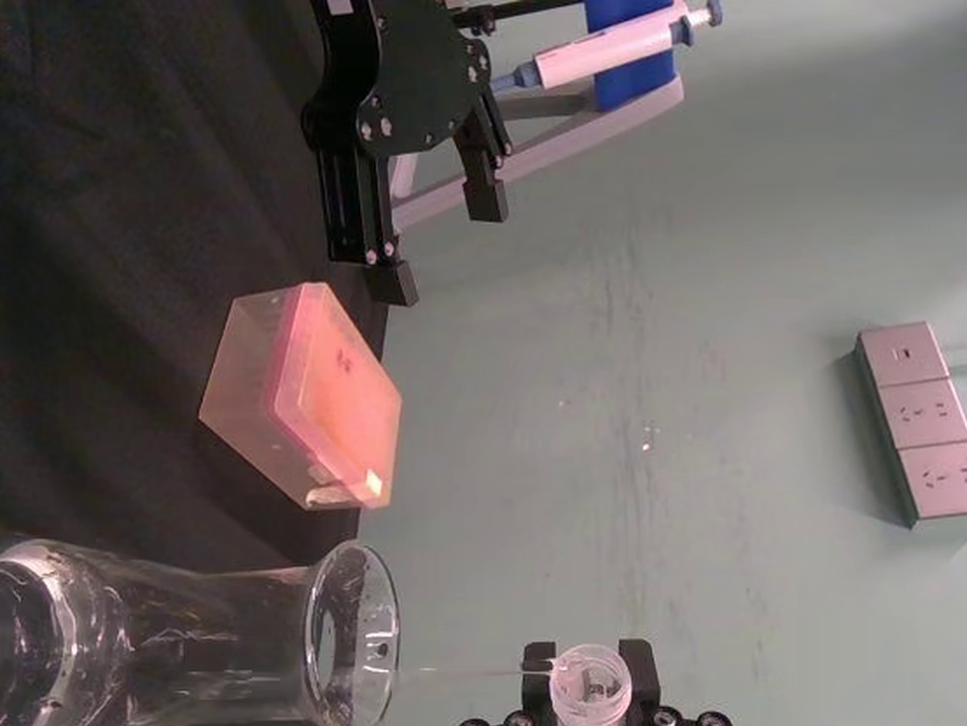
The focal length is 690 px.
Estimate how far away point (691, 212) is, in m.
1.074
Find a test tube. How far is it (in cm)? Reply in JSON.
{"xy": [588, 686], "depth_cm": 14.4}
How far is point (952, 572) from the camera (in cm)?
74.2
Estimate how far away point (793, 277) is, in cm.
97.8
